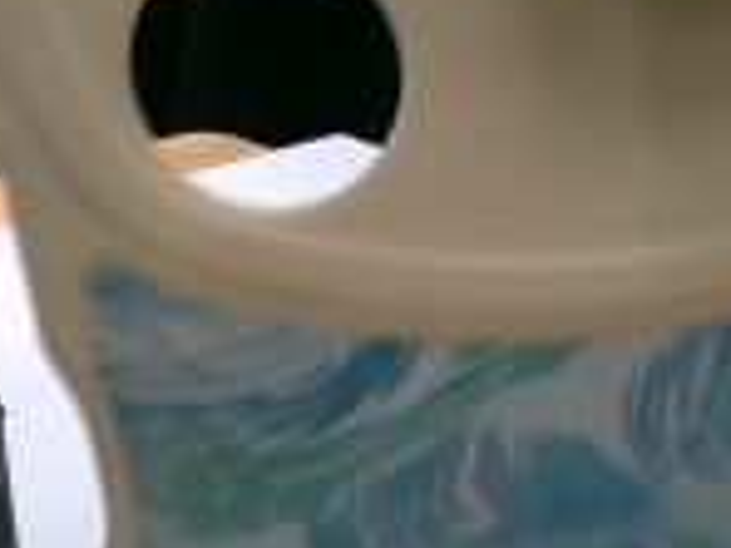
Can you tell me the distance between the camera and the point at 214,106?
1539 millimetres

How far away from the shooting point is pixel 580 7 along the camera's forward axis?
59mm

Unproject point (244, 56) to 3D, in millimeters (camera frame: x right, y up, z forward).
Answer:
(-164, 296, 1518)

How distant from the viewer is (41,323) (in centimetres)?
6.6

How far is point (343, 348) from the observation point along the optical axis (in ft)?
0.21

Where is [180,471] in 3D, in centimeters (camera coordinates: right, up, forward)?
(-1.2, -1.3, 6.9)

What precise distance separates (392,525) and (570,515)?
0.01 meters

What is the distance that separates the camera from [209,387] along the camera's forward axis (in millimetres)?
67

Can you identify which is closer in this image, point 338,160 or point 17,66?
point 17,66

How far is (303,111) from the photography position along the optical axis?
1588mm

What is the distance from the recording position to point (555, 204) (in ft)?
0.20

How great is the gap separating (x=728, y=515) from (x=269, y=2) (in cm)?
148.6

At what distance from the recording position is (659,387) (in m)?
0.07

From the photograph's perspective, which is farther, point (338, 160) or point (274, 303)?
point (338, 160)

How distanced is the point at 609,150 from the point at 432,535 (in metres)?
0.03

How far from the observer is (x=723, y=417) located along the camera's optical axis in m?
0.07

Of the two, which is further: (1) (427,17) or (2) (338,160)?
(2) (338,160)

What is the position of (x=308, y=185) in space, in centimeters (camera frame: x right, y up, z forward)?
(-2.7, 4.3, 53.4)
